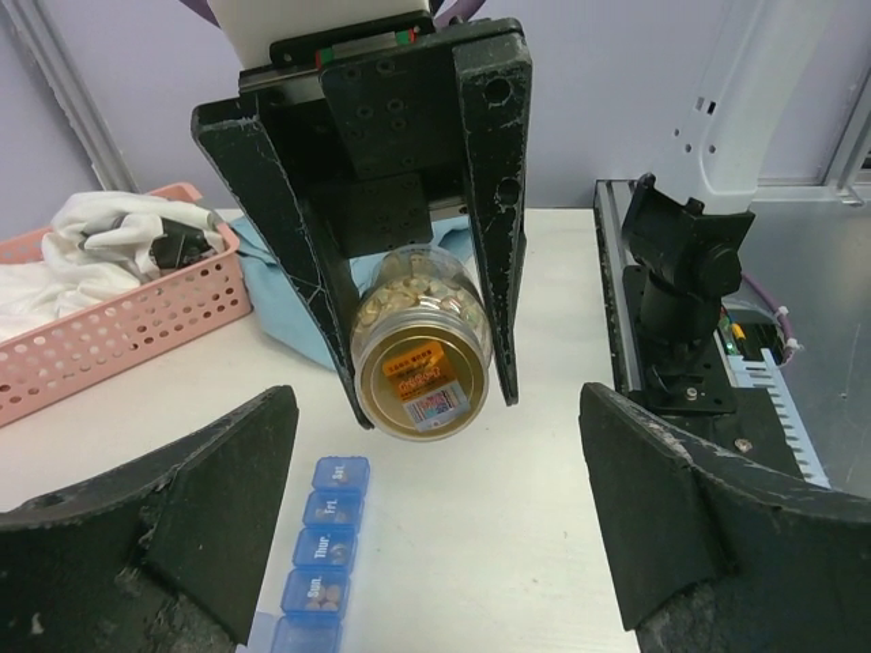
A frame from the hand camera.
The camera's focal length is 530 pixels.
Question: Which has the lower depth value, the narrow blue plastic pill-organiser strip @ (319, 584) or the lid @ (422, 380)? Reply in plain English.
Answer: The lid is closest.

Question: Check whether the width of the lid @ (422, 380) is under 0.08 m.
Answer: Yes.

